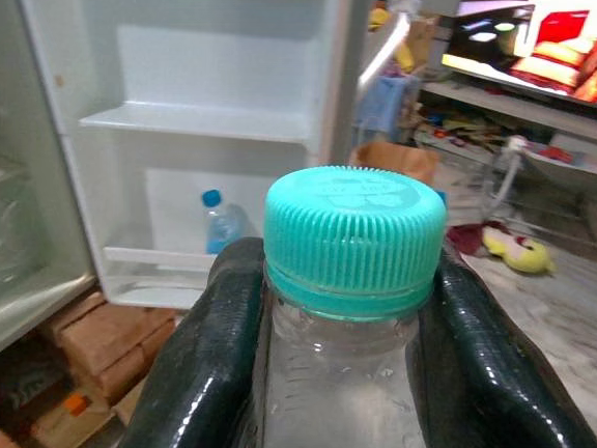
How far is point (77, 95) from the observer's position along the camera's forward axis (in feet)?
1.870

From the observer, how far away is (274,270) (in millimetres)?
70

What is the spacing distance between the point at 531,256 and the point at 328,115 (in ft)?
3.688

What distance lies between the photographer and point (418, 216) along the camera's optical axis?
2.58 inches

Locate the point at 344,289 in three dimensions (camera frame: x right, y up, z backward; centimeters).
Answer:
(0.7, -1.0, -6.4)

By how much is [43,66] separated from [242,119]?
0.253 metres

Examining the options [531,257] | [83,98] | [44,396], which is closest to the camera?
[83,98]

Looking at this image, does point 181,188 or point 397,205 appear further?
point 181,188

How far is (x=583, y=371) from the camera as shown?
107.8 cm

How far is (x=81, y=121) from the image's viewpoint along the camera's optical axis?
56.4 centimetres

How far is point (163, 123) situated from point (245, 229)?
0.230 metres

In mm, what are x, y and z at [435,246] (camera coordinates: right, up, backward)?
(23, -4, -69)

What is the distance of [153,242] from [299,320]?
0.758 meters

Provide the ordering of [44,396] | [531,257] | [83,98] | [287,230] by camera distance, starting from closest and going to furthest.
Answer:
[287,230], [83,98], [44,396], [531,257]

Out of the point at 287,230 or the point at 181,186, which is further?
the point at 181,186

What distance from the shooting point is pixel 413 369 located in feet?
0.258

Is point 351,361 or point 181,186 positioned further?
point 181,186

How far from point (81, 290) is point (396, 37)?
777 mm

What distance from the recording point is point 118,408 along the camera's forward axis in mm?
814

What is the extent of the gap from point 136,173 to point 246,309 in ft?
2.254

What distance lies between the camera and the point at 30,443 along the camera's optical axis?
2.653 feet

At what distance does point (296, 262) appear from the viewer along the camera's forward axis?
6.6 cm

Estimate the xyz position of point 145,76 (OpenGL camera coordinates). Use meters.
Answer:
(-0.219, 0.211, -0.594)
